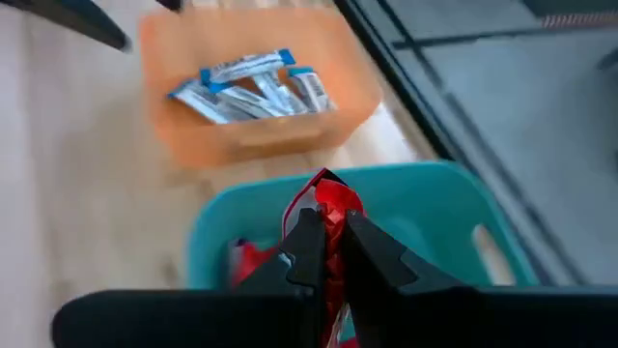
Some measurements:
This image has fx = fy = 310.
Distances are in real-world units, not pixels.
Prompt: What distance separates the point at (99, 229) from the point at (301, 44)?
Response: Looks like 25.6 cm.

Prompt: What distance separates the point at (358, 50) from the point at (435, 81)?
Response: Looks like 164.3 cm.

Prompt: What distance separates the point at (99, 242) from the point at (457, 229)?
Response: Looks like 27.0 cm.

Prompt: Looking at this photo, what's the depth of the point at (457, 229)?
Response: It's roughly 24.6 cm from the lens.

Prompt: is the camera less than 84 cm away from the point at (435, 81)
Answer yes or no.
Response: No

